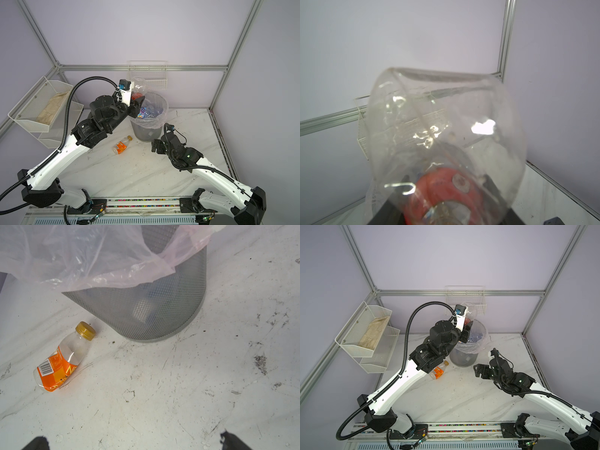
[request] Where does the orange-label bottle at (x=58, y=363) sit, left or right, with respect to the gripper?
[reply] Left
[request] how much up/down does the arm need to go, in the gripper frame, to face the bin at (x=156, y=309) straight on
I need it in centimeters.
[reply] 1.2 centimetres up
[request] how far do the fingers have to go forward to get to the bin at (x=156, y=309)
I need it in centimeters.
[reply] Approx. 17.2 centimetres
[request] How far in front of the end effector tip, along its axis, is the orange-label bottle at (x=58, y=363)? I need it in centimeters.
[reply] Approx. 27.2 centimetres
[request] Gripper needs to go left or right to reach the bin at (x=156, y=309)?
[reply] Right
